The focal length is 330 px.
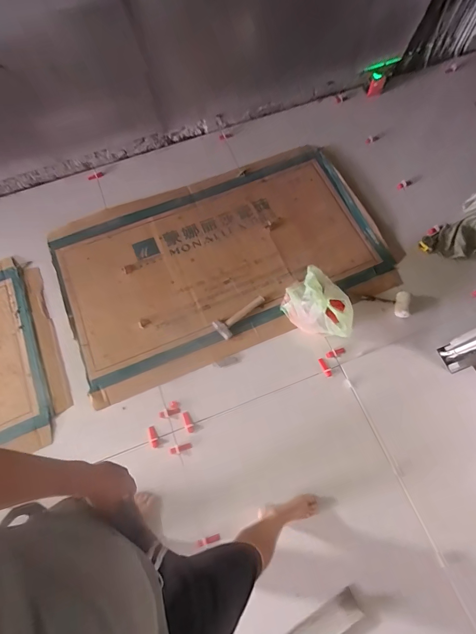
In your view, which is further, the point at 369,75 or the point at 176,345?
the point at 369,75

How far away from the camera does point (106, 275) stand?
1554 mm

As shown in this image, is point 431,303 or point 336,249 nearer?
point 431,303

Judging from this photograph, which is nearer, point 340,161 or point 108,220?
point 108,220

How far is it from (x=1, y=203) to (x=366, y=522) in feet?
7.147

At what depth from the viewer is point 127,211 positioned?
169.2 cm

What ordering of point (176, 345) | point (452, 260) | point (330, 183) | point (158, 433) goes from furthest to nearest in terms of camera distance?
point (330, 183) > point (452, 260) > point (176, 345) > point (158, 433)

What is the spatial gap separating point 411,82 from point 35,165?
2181 mm

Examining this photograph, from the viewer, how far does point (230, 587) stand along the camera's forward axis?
74.1 centimetres

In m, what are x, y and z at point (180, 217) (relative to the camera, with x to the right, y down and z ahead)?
(-0.289, -0.499, 1.663)

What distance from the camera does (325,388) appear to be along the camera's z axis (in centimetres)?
136.7

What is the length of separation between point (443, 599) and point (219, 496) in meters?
0.778

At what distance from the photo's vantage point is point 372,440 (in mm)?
1304

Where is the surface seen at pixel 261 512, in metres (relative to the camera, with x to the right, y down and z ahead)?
(0.090, 0.751, 1.277)

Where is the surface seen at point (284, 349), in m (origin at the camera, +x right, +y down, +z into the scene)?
(0.203, 0.140, 1.439)

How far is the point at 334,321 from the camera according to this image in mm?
1369

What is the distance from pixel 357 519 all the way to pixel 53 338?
1.427 metres

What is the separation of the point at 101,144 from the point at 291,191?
0.969 metres

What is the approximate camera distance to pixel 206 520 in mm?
1257

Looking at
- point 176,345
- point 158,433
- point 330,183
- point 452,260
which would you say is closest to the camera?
point 158,433

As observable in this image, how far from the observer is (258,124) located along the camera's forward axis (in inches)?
73.68

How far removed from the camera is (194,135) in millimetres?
1851

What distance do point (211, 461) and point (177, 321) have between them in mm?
600
